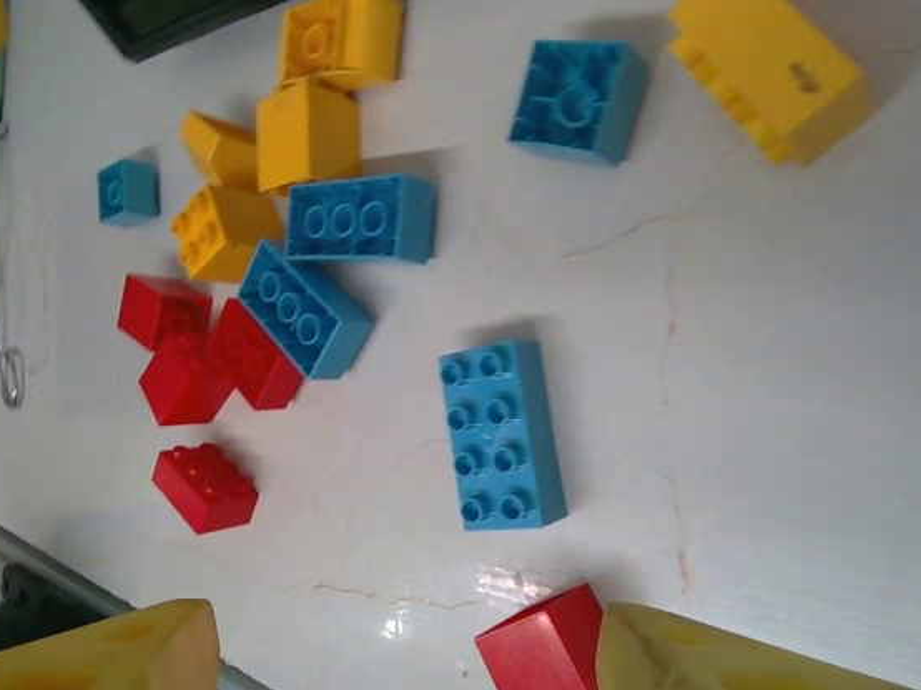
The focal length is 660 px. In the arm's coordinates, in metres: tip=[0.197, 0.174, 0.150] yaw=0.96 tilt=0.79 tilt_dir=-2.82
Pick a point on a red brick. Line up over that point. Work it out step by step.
Red brick: pixel (549, 670)
Spot straight below the gripper: (688, 498)
Offset right in the picture ≈ -0.032 m
Offset up in the picture ≈ -0.053 m
Picture right, in the arm's axes = (cos(yaw), sin(yaw)) = (cos(0.96), sin(0.96)) = (0.574, 0.819)
Picture up, in the arm's axes = (-sin(yaw), cos(yaw)) = (-0.819, 0.574)
Move = offset right × picture right + offset up × picture up = -0.032 × (0.574, 0.819) + (-0.053) × (-0.819, 0.574) = (0.025, -0.057) m
Target = tip + move = (0.197, 0.174) + (0.025, -0.057) = (0.222, 0.117) m
Distance to move = √(0.025² + (-0.057)²) = 0.062 m
Lined up before moving (within 0.02 m)? 0.062 ≥ 0.02, so no
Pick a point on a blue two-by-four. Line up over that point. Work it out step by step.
Blue two-by-four: pixel (502, 436)
Spot straight below the gripper: (688, 498)
Offset right in the picture ≈ -0.055 m
Offset up in the picture ≈ 0.018 m
Picture right, in the arm's axes = (cos(yaw), sin(yaw)) = (cos(0.96), sin(0.96)) = (0.574, 0.819)
Picture up, in the arm's axes = (-sin(yaw), cos(yaw)) = (-0.819, 0.574)
Move = offset right × picture right + offset up × picture up = -0.055 × (0.574, 0.819) + 0.018 × (-0.819, 0.574) = (-0.046, -0.035) m
Target = tip + move = (0.197, 0.174) + (-0.046, -0.035) = (0.151, 0.139) m
Distance to move = √((-0.046)² + (-0.035)²) = 0.058 m
Lined up before moving (within 0.02 m)? 0.058 ≥ 0.02, so no
